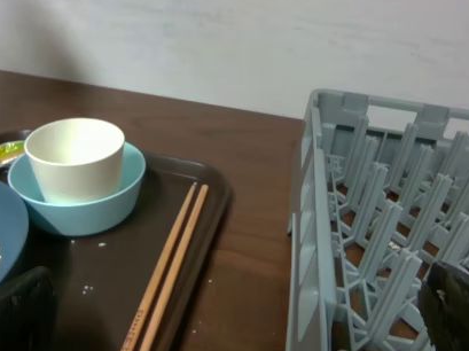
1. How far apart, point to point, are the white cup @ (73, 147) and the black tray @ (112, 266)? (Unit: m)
Around 0.110 m.
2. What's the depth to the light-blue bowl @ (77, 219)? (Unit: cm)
Looks like 30.2 cm.
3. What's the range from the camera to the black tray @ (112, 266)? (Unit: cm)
Estimated at 30.6 cm.
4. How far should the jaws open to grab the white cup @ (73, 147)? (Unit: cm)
I'd put it at 6.5 cm.
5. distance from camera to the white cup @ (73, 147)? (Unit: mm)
Roughly 329 mm from the viewpoint.
